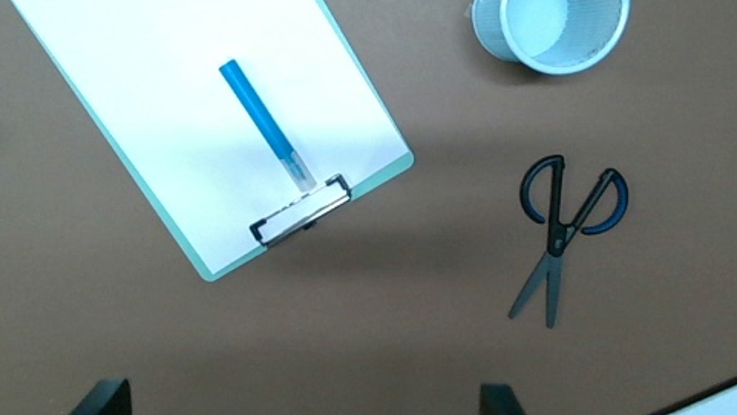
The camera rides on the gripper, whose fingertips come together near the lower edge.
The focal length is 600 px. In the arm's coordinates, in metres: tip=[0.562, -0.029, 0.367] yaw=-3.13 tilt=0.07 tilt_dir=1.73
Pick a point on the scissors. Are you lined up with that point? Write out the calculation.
Scissors: at (560, 227)
Where the gripper would land: (329, 173)
Error right in the image ≈ 0.208 m
Error up in the image ≈ -0.052 m
Image right, in the arm's axes = (cos(yaw), sin(yaw)) = (cos(-3.13), sin(-3.13)) = (-1.000, -0.012)
Image up, in the arm's axes = (-sin(yaw), cos(yaw)) = (0.012, -1.000)
Move = error right * image right + error up * image up = 0.208 * (-1.000, -0.012) + (-0.052) * (0.012, -1.000) = (-0.209, 0.050) m
Target = tip + move = (0.562, -0.029) + (-0.209, 0.050) = (0.353, 0.021) m
Distance to move = sqrt((-0.209)^2 + 0.050^2) = 0.215 m
Lined up (within 0.02 m)? 0.215 >= 0.02, so no
